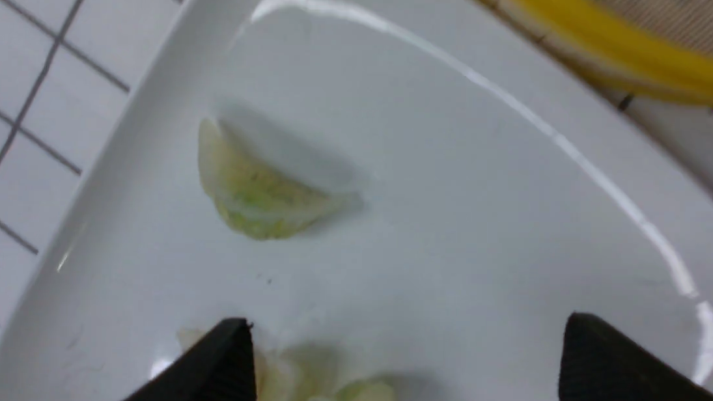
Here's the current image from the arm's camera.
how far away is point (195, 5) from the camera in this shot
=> Around 210 millimeters
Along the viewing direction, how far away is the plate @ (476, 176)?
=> Around 229 millimeters
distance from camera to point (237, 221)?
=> Around 234 millimeters
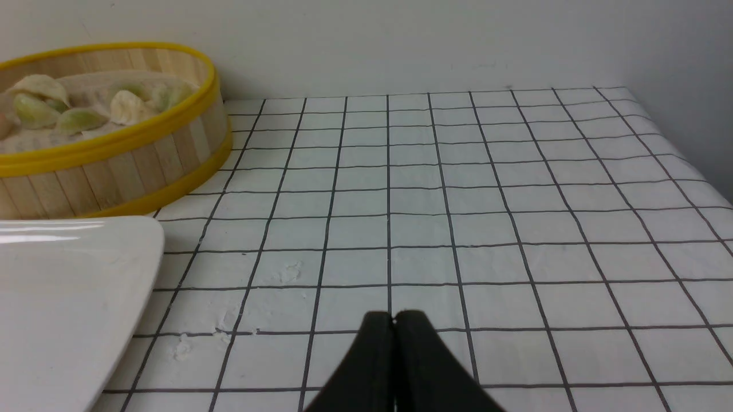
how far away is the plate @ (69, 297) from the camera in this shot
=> Around 341 millimeters
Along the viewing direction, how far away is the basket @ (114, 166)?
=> Around 401 millimeters
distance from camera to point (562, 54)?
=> Around 579 millimeters
